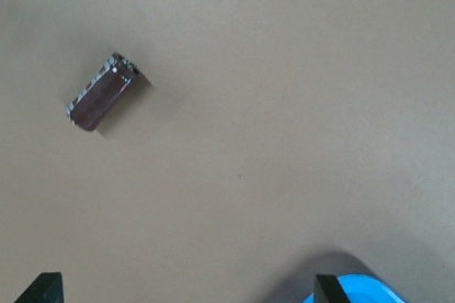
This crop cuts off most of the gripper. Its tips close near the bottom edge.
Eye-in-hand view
Relative to my fingers, the capacitor is on my left.
Along the tool axis, the capacitor sits beyond the tool tip by 168 mm.
